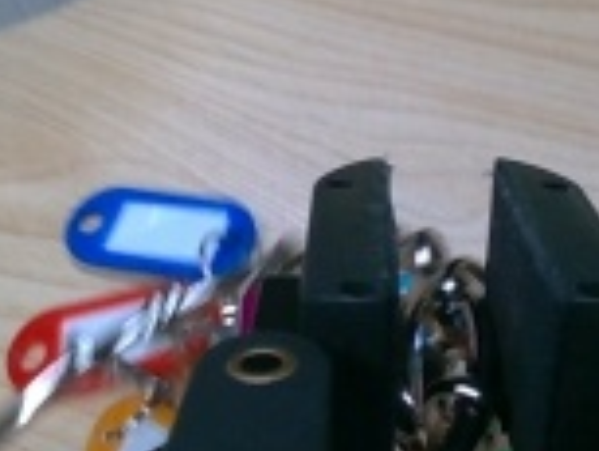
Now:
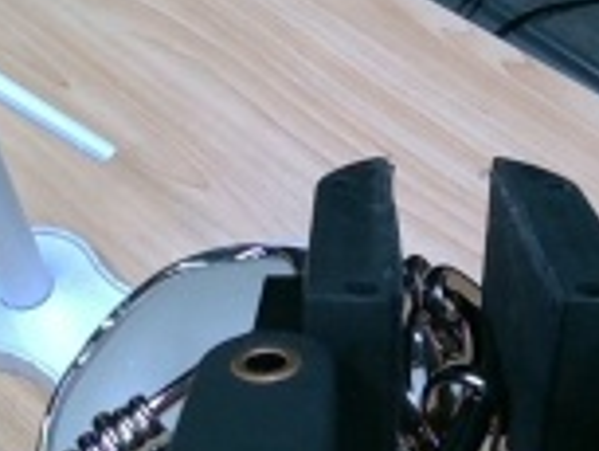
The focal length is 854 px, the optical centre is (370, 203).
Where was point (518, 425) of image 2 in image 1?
on the gripper
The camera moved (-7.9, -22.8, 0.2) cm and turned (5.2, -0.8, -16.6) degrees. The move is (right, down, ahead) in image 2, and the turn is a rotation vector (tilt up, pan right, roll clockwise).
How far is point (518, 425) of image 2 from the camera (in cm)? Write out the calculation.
Same point in image 1: it moves with the camera, so can't triangulate
Depth ≈ 8.8 cm
